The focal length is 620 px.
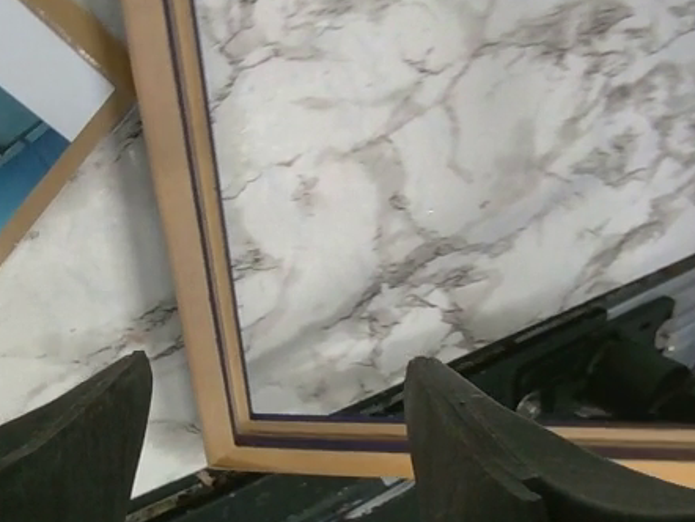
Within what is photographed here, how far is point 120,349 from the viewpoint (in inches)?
10.76

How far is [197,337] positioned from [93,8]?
13.6cm

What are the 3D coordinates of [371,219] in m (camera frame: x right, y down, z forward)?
(0.013, -0.022, 0.336)

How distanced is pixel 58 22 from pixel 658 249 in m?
0.486

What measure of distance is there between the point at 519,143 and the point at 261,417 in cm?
22.4

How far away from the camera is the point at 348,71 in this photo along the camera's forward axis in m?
0.296

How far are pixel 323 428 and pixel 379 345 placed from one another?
0.083 m

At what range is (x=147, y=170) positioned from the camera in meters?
0.254

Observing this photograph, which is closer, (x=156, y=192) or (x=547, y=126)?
(x=156, y=192)

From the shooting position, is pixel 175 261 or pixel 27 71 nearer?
pixel 27 71

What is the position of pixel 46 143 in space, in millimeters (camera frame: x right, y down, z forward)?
(-112, -43, 223)

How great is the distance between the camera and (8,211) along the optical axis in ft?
0.731

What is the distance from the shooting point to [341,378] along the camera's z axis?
1.193ft

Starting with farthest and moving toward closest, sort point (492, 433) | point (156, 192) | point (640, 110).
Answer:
point (640, 110)
point (156, 192)
point (492, 433)

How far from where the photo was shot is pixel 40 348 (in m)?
0.251

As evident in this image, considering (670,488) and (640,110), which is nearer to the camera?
(670,488)

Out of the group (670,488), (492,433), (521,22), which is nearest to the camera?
(670,488)

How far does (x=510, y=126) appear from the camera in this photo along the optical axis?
37.5 cm

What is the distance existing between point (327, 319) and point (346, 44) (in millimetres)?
143

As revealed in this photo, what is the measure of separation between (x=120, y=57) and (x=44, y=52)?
1.06 inches

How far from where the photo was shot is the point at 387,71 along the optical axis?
1.015 ft

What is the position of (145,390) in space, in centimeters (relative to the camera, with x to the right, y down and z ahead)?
(-4.8, 3.1, 14.2)

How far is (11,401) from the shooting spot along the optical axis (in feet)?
0.824
